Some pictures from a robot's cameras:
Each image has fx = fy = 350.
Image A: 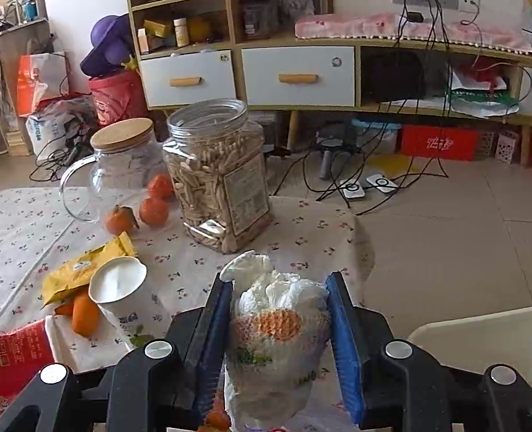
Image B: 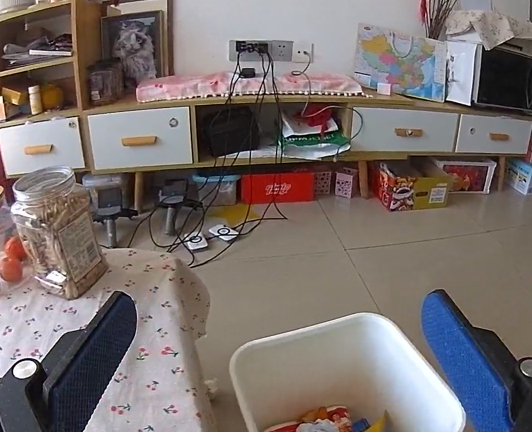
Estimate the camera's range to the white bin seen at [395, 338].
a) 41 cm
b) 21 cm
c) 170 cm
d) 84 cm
a
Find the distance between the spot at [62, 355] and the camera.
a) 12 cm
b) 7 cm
b
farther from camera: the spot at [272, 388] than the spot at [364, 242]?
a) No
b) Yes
a
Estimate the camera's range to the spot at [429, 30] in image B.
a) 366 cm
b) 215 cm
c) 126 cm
c
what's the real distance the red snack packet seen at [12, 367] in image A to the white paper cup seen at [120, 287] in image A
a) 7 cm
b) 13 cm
b
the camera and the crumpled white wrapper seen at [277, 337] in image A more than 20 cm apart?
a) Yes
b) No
b
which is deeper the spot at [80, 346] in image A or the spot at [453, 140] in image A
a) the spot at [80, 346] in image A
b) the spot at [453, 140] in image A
b
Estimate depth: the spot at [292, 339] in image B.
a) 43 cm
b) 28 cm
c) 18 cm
a
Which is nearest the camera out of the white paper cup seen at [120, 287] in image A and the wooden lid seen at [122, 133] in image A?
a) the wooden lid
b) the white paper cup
b
